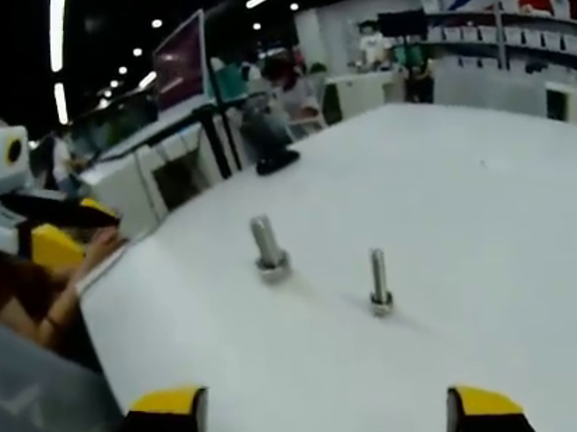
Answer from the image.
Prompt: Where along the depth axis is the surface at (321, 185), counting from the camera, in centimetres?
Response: About 49.7 cm.

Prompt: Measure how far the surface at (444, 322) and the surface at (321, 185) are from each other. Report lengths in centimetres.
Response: Close to 33.4 cm.

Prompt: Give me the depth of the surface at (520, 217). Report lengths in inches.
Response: The surface at (520, 217) sits about 11.2 in away.

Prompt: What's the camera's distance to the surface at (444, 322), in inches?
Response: Close to 7.8 in.

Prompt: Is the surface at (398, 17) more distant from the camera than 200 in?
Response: No.

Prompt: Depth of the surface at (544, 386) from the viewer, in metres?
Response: Close to 0.118 m.

